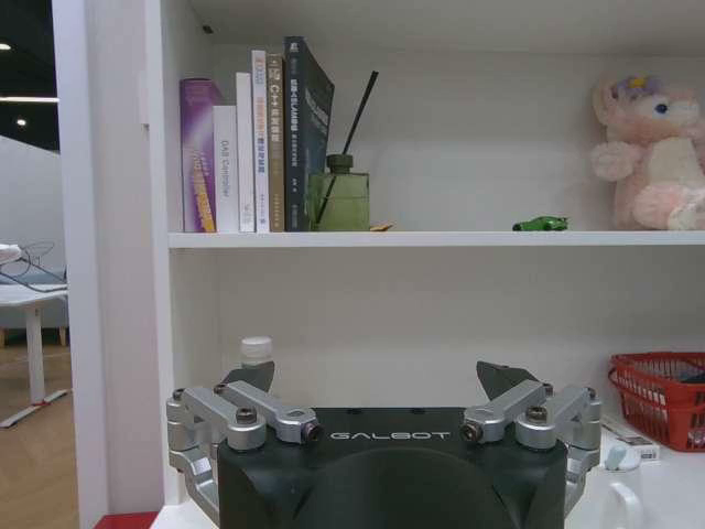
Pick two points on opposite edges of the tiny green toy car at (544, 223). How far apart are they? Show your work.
Physical span ≈ 7.5 cm
Opposite edges: (517, 223), (567, 223)
Span in pixels = 567 - 517 = 50 px
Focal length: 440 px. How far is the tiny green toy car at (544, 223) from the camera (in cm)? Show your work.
Distance = focal length × physical span / span in pixels = 440 × 7.5 / 50 = 66.0 cm
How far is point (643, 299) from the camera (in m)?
0.829
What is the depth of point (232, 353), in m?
0.788
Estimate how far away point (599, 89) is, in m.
0.767
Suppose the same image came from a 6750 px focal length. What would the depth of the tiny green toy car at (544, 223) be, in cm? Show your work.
Distance = focal length × physical span / span in pixels = 6750 × 7.5 / 50 = 1012.5 cm
